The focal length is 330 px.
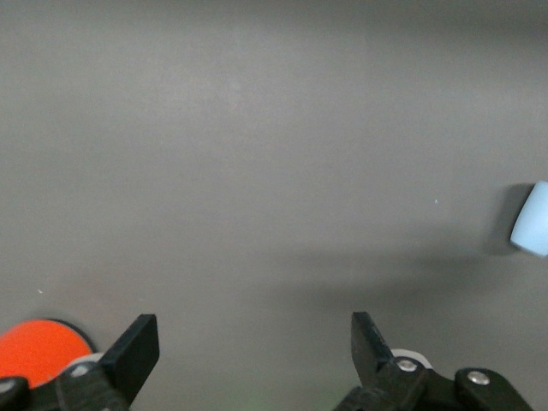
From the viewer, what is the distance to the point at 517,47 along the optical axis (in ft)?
1.729

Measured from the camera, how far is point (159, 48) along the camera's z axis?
1.762 ft

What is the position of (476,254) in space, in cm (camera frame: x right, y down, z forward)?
(35.0, 8.0, 57.6)

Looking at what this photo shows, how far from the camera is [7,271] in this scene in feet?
1.953

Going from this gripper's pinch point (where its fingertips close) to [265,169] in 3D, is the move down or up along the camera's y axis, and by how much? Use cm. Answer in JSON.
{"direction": "up", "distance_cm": 13.0}

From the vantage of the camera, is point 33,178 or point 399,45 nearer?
point 399,45

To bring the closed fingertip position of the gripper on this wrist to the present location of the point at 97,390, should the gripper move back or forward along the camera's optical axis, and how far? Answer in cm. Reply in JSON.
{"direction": "back", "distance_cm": 6.8}

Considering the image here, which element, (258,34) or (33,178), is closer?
(258,34)

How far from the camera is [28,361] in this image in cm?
50.1

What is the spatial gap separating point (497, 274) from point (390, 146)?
11.78 inches

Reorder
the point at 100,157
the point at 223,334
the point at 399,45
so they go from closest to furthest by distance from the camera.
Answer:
1. the point at 399,45
2. the point at 100,157
3. the point at 223,334

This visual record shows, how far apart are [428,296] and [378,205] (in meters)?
0.189

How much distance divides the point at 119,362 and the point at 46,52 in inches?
24.31

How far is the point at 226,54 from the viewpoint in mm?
536

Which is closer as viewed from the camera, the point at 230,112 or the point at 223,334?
the point at 230,112

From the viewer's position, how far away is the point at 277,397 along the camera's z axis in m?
0.621

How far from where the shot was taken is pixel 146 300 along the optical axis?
59.8 centimetres

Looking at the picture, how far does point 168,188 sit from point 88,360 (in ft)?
1.551

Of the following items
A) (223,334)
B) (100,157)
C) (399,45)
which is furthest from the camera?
(223,334)

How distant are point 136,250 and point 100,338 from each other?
18.7 centimetres

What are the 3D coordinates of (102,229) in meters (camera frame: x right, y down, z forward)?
(-0.307, 0.035, 0.581)

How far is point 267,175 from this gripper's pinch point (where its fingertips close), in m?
0.416

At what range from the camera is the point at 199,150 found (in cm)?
55.9

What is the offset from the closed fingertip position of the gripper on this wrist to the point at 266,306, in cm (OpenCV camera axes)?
(-0.8, 11.3, 43.2)

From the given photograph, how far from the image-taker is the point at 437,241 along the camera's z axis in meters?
0.574

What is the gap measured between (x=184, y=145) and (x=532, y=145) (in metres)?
0.582

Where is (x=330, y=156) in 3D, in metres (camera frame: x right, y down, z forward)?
(0.091, -0.089, 0.556)
